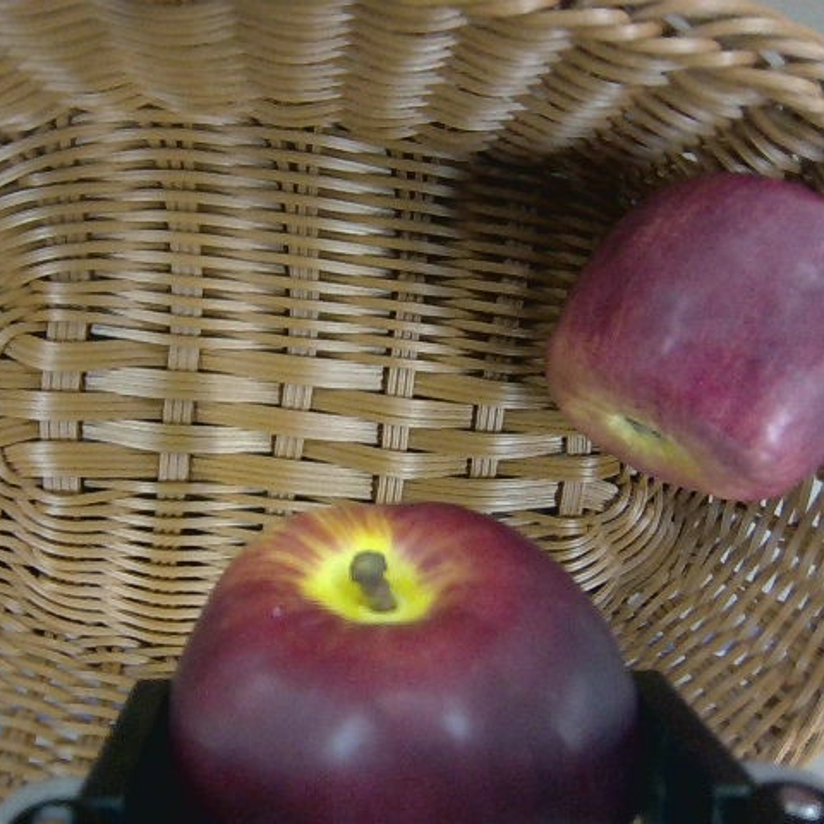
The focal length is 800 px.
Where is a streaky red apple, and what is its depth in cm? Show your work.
Position in the image: (725, 335)
Edges: (658, 477), (803, 187)
Span in pixels = sqrt((803 - 658)**2 + (477 - 187)**2) = 324 px
Real span ~ 8.0 cm
Distance = focal length * real span / span in pixels = 800 * 8.0 / 324 = 19.8 cm
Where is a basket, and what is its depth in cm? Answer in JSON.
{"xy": [127, 395], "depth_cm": 23.4}
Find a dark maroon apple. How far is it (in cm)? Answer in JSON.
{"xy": [400, 678], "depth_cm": 12.2}
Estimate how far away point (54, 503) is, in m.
0.238
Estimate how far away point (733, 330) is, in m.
0.182
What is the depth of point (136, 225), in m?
0.221
